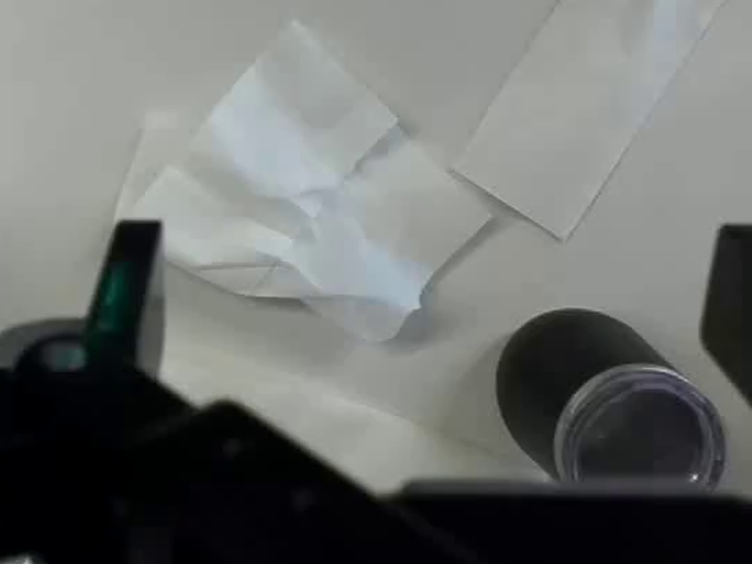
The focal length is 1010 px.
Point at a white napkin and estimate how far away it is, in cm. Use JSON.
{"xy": [310, 206], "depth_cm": 57.2}
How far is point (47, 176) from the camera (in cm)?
56.2
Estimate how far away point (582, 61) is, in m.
0.57
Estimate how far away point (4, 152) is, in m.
0.56
